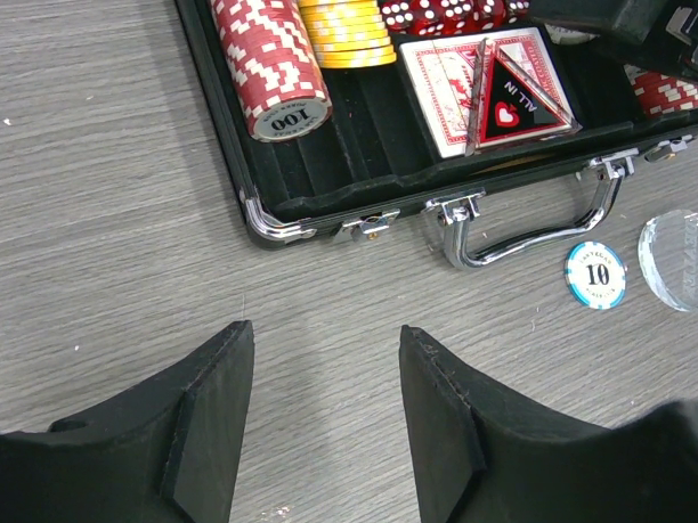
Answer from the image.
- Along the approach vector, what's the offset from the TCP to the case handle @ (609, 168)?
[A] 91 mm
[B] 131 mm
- B
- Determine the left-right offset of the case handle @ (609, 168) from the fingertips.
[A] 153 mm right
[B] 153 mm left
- A
